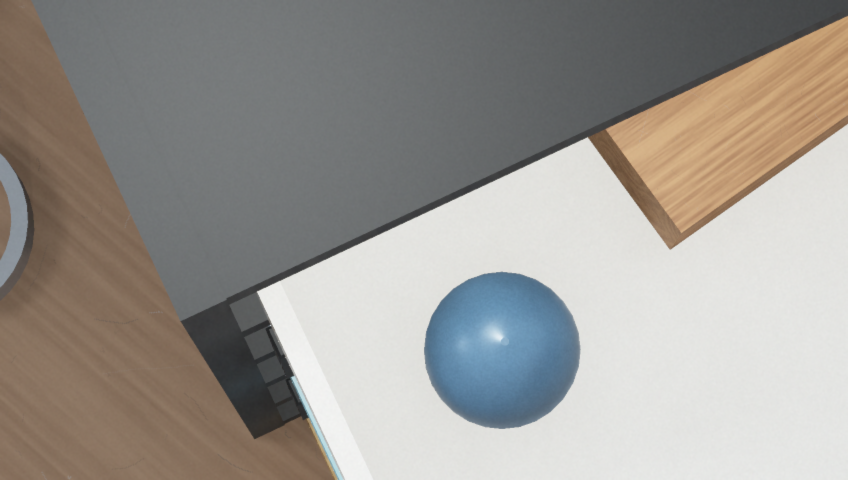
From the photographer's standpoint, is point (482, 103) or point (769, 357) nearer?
point (482, 103)

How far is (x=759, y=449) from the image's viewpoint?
96.2 cm

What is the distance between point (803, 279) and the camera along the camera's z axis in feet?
3.184

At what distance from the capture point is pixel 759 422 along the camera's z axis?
96.3 centimetres

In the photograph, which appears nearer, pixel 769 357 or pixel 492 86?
pixel 492 86

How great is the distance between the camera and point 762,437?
962 millimetres

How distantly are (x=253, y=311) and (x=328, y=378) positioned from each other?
3.5cm

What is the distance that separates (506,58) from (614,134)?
0.062 m

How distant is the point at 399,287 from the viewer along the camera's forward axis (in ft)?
3.178

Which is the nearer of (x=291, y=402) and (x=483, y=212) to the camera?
(x=483, y=212)

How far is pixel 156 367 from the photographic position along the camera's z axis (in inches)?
52.77

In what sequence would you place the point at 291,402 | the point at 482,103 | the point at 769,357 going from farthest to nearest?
the point at 291,402, the point at 769,357, the point at 482,103

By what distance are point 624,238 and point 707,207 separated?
46 mm

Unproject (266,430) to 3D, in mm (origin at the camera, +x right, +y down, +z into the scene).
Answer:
(-73, 89, 1322)

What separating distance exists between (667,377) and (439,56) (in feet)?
0.488

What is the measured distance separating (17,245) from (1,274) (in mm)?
15

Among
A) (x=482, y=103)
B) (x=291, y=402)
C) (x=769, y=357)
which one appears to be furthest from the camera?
(x=291, y=402)

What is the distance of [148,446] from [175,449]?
13 mm

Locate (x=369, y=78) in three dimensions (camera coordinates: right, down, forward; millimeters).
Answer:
(-17, -51, 892)

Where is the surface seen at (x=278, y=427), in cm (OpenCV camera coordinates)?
(-6.8, 8.8, 133.4)

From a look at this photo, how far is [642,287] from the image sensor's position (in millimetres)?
970

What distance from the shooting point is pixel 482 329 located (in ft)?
3.005

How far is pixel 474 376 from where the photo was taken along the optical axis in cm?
91.7
